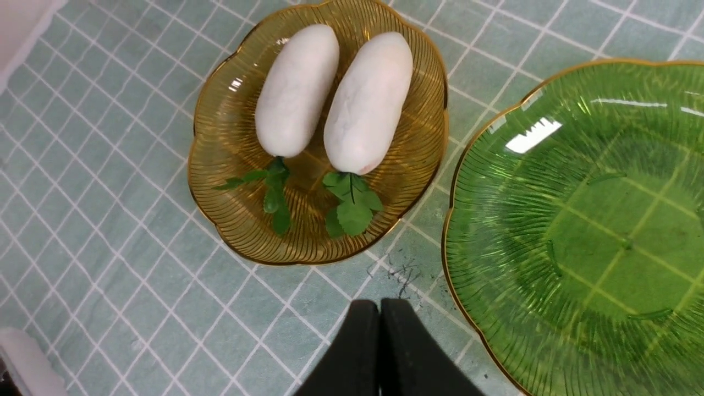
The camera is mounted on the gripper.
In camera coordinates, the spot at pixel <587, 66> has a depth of 0.36 meters.
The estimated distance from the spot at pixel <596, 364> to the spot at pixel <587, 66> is 0.21 meters.
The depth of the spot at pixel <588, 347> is 0.34 meters.
